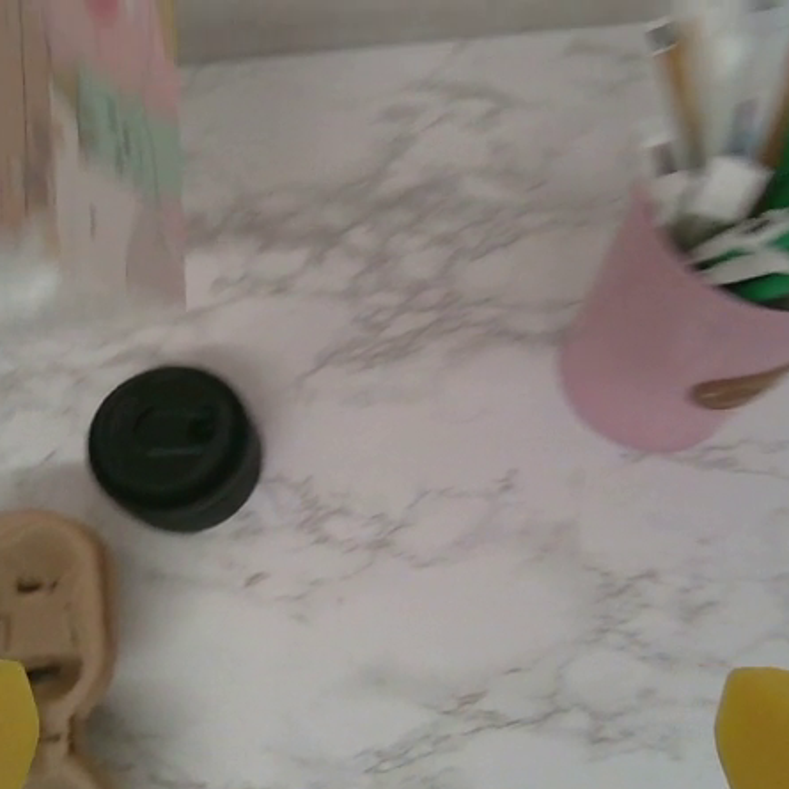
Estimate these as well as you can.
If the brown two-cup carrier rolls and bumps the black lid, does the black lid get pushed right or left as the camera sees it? Right
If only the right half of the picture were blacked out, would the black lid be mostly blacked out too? No
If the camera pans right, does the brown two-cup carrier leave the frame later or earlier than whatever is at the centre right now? Earlier
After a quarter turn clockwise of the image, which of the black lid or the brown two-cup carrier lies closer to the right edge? The black lid
